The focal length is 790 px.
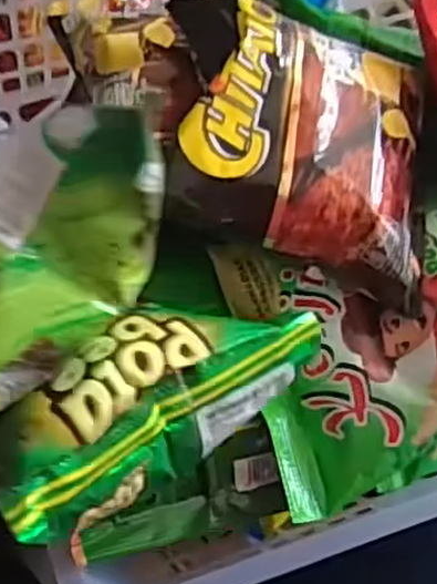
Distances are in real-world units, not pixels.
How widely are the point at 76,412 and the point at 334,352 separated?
148 mm

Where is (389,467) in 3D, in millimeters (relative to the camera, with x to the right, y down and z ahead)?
(75, 78, 348)

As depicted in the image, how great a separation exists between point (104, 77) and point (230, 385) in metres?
0.193

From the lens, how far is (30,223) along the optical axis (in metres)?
0.246

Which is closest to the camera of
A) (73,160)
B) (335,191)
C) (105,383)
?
(73,160)

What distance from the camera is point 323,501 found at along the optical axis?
1.163 ft

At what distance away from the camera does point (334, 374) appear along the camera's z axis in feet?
1.181

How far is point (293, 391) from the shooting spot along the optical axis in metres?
0.369

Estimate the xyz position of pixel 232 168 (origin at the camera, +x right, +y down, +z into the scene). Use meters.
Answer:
(0.005, -0.050, 0.338)

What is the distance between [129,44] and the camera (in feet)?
1.296

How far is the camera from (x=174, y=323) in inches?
11.40

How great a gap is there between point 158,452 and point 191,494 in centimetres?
11.2

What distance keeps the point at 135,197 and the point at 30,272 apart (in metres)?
0.041

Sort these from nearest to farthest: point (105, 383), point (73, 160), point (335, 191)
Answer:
1. point (73, 160)
2. point (105, 383)
3. point (335, 191)

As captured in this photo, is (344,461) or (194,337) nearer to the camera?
(194,337)

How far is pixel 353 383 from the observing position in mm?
354

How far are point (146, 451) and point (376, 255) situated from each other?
15.0 cm

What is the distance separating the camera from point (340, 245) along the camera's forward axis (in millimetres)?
353

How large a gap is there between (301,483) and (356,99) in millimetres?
171

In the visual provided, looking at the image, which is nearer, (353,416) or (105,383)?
(105,383)

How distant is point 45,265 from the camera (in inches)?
9.72

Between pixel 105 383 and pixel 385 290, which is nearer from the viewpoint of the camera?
pixel 105 383

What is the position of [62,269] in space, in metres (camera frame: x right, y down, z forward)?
(-0.049, -0.007, 0.248)
